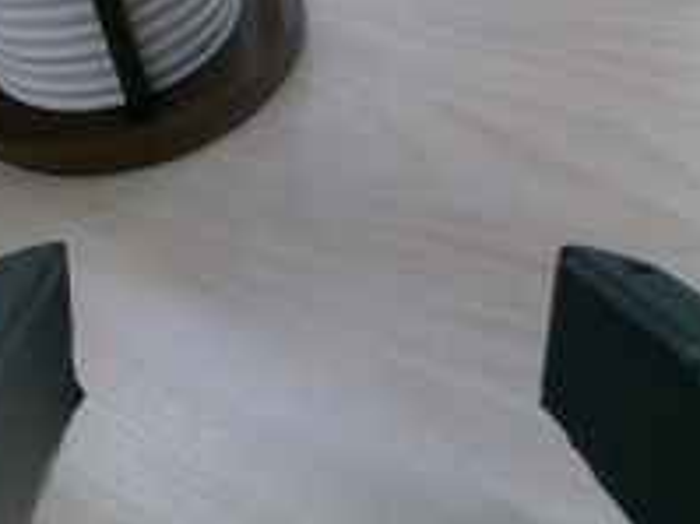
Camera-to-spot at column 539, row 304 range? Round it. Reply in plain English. The scene depth at the spot at column 539, row 304 is 16 centimetres.
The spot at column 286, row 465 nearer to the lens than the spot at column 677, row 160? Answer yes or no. yes
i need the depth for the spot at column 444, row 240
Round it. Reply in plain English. The spot at column 444, row 240 appears at a camera distance of 17 centimetres.
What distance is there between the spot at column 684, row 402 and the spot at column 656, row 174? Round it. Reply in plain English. A string stretched from the spot at column 684, row 402 to the spot at column 656, row 174 would measure 11 centimetres.
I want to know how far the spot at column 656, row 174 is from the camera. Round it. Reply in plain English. The spot at column 656, row 174 lies at roughly 18 centimetres from the camera.
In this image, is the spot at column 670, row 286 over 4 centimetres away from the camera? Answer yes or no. yes
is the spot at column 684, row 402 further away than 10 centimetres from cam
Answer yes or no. no
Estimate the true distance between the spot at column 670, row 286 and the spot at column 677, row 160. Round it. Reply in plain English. The distance of the spot at column 670, row 286 from the spot at column 677, row 160 is about 10 centimetres.
